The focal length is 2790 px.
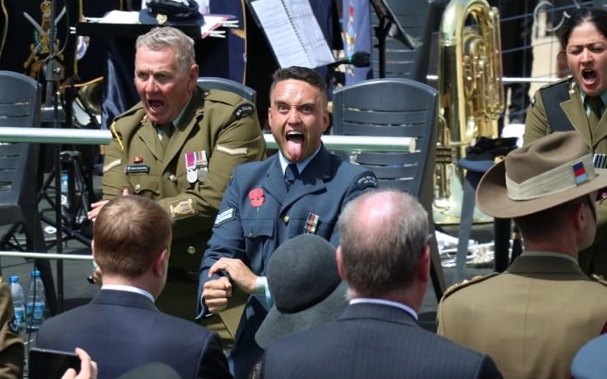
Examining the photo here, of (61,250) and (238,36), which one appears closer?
(61,250)

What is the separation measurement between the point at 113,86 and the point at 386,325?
1058 cm

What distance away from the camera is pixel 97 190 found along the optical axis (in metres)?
20.4

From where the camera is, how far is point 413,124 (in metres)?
15.4

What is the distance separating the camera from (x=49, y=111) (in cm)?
1929

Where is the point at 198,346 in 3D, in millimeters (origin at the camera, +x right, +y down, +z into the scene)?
(-304, 455, 8097)

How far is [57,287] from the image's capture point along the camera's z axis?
15048 millimetres

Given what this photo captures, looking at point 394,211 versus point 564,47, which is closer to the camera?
point 394,211

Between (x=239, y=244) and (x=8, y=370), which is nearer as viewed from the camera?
(x=8, y=370)

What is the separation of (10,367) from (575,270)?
1705mm

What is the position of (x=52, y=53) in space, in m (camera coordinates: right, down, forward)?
(-1.53, -0.82, 16.91)

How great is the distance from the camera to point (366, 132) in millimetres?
15585

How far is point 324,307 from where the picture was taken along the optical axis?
8.34 metres

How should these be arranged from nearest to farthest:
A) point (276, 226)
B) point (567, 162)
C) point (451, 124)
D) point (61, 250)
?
1. point (567, 162)
2. point (276, 226)
3. point (61, 250)
4. point (451, 124)

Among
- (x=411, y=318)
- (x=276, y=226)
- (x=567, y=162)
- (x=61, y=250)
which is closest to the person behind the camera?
(x=411, y=318)

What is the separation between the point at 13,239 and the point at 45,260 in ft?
7.44

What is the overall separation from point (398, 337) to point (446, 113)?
11391 mm

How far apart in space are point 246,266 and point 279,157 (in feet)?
1.89

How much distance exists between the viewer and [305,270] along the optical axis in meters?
8.30

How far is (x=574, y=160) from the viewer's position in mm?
8800

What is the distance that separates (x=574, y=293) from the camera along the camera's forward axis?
8.20 m

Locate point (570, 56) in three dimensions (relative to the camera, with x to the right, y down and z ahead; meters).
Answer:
(1.12, -0.56, 11.72)

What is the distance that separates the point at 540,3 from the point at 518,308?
13614 mm
